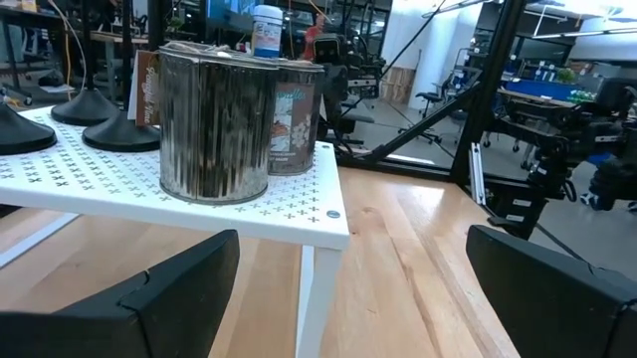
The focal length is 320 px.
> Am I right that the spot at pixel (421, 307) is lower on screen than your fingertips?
Yep.
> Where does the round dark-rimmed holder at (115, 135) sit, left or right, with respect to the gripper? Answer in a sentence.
The round dark-rimmed holder at (115, 135) lies to the gripper's left.
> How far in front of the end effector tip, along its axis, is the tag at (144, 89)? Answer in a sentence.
The forward offset of the tag at (144, 89) from the gripper's fingertips along the gripper's axis is 12.8 cm.
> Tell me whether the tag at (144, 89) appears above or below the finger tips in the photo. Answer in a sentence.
In the photo, the tag at (144, 89) is above the finger tips.
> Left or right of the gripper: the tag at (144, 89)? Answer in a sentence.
Aligning the TCP with the tag at (144, 89) requires a shift to the left.
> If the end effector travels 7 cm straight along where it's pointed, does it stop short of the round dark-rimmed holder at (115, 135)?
yep
